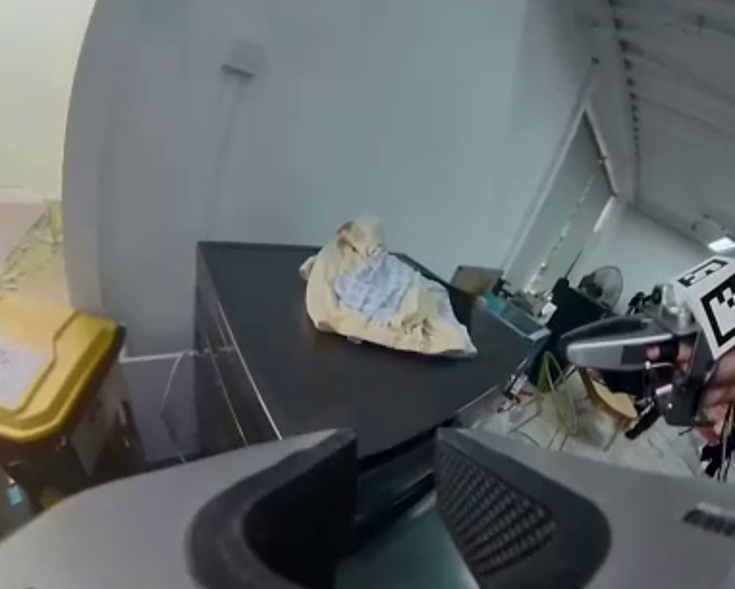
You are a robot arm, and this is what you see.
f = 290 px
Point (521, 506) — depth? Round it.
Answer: It's about 6 centimetres away.
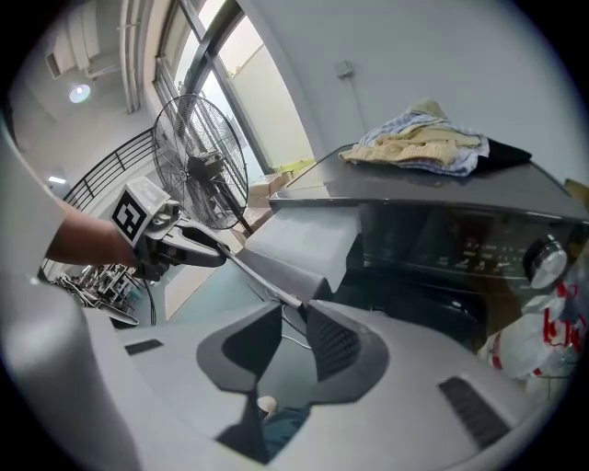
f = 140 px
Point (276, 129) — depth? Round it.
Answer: It's about 123 centimetres away.
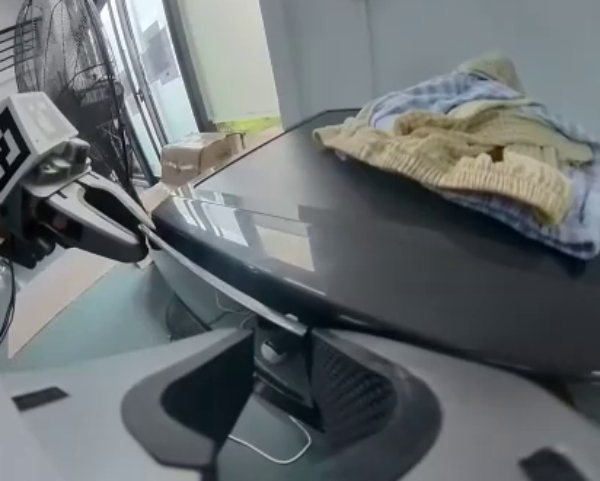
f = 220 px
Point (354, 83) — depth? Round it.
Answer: It's about 63 centimetres away.
